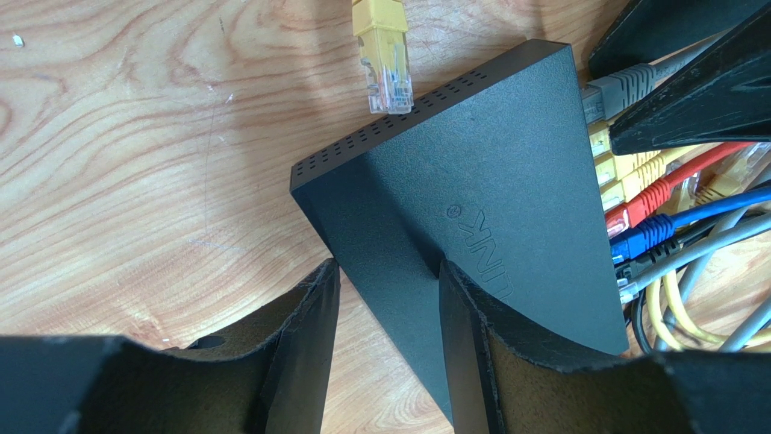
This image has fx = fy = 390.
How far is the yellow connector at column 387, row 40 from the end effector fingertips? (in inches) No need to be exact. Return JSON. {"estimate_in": 3}
